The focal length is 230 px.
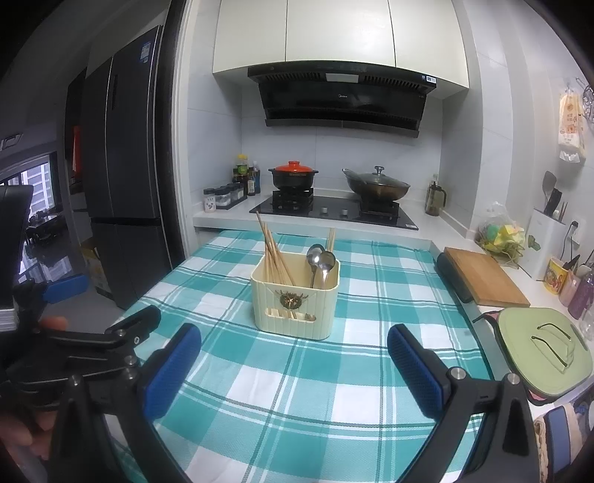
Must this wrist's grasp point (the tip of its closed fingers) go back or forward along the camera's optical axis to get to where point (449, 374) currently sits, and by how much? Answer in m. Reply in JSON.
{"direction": "back", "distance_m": 0.061}

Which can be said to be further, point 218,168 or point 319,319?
point 218,168

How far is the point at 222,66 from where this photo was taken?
0.785 m

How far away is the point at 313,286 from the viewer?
467 millimetres

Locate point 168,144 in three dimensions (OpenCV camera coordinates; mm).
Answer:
(-510, -459, 750)

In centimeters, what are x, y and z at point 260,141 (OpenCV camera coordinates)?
(-20.1, -71.6, 128.3)

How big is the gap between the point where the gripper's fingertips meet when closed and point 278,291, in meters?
0.263

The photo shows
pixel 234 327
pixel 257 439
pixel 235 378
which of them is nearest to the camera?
pixel 257 439

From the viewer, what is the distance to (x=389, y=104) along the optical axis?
895mm

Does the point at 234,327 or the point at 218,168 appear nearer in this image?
the point at 234,327

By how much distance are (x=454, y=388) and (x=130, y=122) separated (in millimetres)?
1301

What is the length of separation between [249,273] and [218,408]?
0.406 metres

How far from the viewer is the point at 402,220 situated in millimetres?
936

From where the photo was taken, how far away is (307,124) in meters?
1.159

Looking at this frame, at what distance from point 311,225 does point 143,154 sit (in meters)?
0.842

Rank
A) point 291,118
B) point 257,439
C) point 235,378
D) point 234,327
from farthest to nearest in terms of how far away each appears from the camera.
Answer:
point 291,118 > point 234,327 > point 235,378 > point 257,439

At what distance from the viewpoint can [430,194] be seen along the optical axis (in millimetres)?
1102

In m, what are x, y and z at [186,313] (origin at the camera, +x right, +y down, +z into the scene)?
(-0.249, 0.130, 0.480)

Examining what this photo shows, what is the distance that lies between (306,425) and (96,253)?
73.23 inches

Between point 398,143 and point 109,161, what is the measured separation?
1.653m

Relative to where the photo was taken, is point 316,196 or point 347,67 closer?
point 347,67

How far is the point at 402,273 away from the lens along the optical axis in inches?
25.64

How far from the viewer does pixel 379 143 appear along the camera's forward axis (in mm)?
1140

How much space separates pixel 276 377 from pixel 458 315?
474mm

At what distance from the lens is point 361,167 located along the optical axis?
1.231m

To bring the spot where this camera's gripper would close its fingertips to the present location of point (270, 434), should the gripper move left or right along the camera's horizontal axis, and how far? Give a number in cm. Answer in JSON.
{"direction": "left", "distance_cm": 3.3}

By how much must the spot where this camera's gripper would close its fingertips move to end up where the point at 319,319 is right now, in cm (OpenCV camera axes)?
(4.7, 7.7, 27.3)
